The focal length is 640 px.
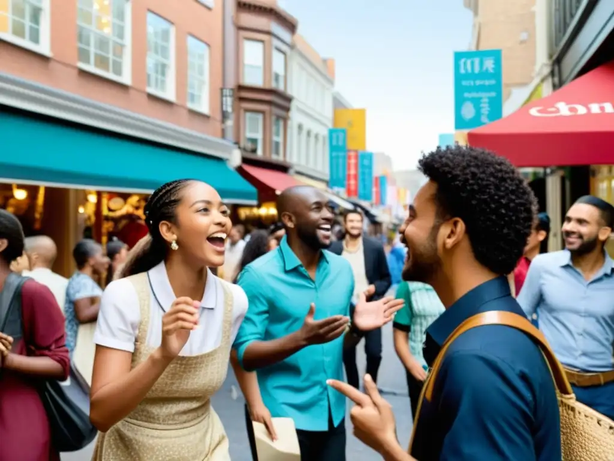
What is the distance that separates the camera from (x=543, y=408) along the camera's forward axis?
57.6 inches

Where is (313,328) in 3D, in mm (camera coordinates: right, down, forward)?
(32, 446, 2916)

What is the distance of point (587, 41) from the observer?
769 centimetres

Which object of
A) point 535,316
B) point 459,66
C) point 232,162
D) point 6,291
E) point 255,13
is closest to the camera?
point 6,291

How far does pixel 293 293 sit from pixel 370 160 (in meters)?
37.9

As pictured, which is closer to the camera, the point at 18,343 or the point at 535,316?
the point at 18,343

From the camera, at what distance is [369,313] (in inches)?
126

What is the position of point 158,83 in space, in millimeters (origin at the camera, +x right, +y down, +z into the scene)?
(-3636, -3607, 15617)

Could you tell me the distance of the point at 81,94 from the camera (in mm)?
12320

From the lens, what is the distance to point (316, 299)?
3.56 m

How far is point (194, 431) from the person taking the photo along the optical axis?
2.50m

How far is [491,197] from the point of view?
162 centimetres

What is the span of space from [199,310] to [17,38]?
9.60m

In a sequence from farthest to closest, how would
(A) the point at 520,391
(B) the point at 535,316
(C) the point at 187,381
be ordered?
1. (B) the point at 535,316
2. (C) the point at 187,381
3. (A) the point at 520,391

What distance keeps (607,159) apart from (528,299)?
1081 millimetres

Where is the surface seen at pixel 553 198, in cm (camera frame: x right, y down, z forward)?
(485, -62, 1254)

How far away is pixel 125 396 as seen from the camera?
2.17 meters

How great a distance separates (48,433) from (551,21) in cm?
1170

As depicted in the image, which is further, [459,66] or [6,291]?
[459,66]

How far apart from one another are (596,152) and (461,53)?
392 inches

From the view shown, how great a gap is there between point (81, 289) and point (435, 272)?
4626 millimetres

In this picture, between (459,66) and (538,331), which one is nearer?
(538,331)

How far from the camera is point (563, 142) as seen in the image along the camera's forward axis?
3.95 m
